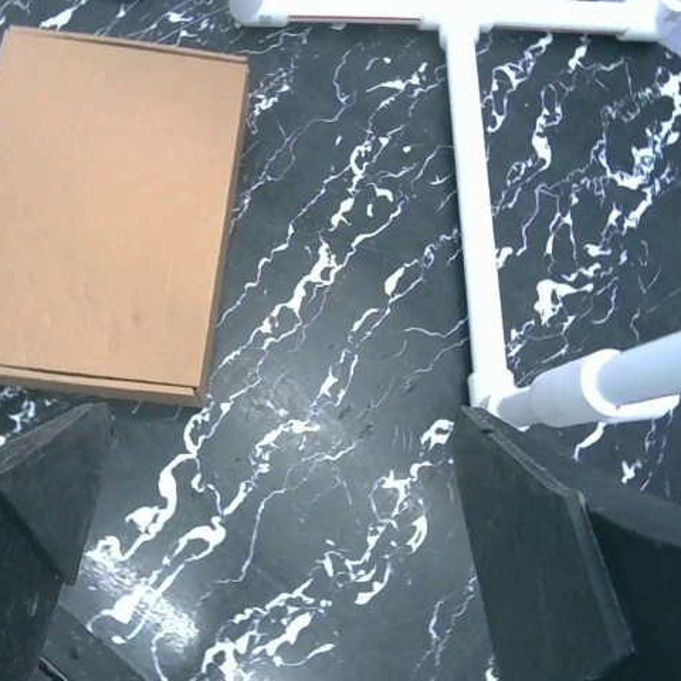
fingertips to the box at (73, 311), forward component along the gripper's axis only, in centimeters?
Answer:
Around 20.0 centimeters forward.
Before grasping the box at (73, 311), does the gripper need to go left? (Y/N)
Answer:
Y
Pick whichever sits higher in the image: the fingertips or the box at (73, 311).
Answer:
In the image, the box at (73, 311) appears higher than the fingertips.
